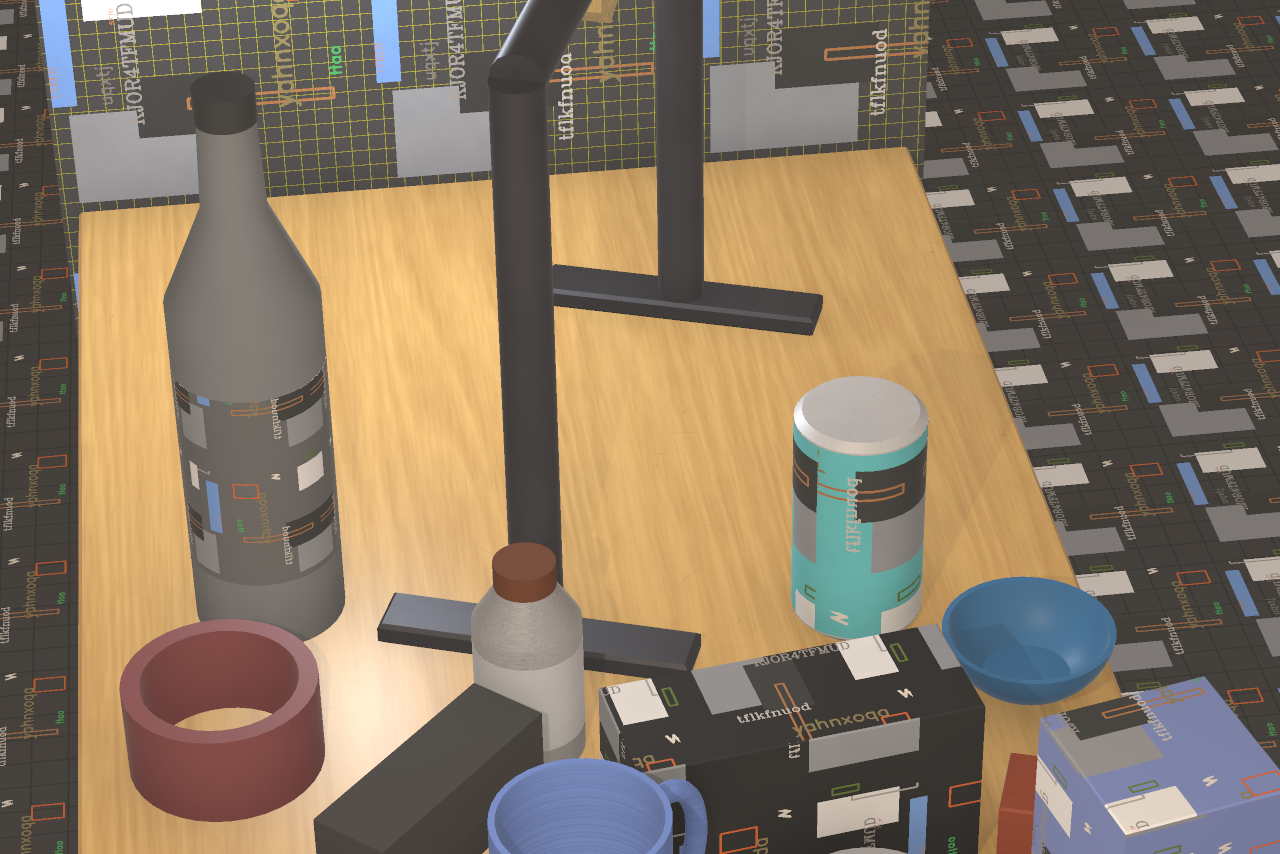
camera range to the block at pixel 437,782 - 1.59 meters.
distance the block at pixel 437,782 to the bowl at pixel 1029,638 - 0.33 meters.
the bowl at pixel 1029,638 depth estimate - 1.74 meters.
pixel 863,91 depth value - 2.13 meters.
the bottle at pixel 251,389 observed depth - 1.66 meters.
